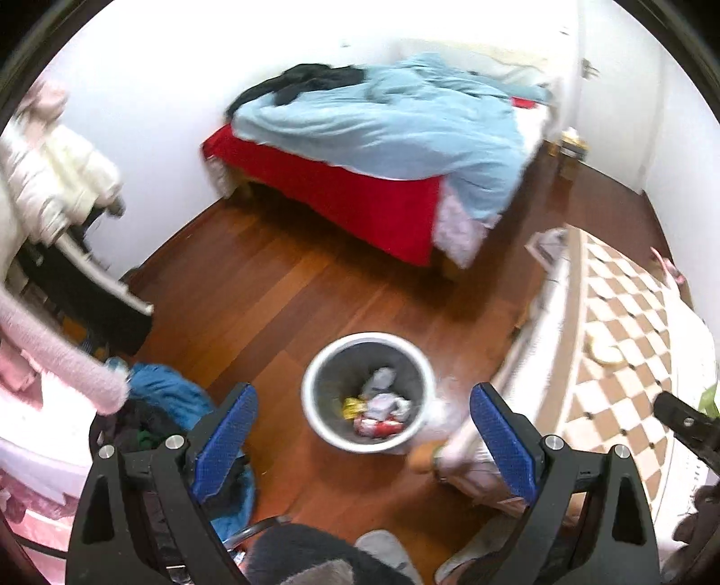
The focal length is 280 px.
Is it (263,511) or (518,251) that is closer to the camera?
(263,511)

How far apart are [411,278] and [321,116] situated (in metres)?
0.67

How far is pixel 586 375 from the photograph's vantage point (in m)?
0.30

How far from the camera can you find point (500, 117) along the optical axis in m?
0.74

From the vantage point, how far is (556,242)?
1.877ft

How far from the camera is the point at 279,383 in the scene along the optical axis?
0.82 m

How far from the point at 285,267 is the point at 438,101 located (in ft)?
2.96

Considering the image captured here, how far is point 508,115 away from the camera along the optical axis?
780 millimetres

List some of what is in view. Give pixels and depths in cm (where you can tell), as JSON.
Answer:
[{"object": "red can", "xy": [375, 427], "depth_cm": 60.1}, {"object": "wood floor", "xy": [279, 292], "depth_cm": 105.4}, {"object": "yellow wrapper", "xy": [353, 406], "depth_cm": 68.5}, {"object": "bed", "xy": [382, 149], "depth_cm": 67.6}, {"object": "grey slipper", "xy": [382, 549]}]

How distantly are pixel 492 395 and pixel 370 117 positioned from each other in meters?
0.80

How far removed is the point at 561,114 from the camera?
148.7 cm

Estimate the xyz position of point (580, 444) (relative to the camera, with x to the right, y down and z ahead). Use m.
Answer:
(0.289, 0.185, 0.248)

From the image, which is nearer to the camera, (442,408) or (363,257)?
(442,408)

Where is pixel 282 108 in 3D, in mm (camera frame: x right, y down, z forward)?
(-335, -822, 905)

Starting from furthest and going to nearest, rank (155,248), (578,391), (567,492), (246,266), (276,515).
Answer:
(155,248), (246,266), (276,515), (578,391), (567,492)

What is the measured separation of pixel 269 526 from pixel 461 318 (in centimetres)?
84.6

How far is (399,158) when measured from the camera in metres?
0.67

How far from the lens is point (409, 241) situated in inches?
34.64
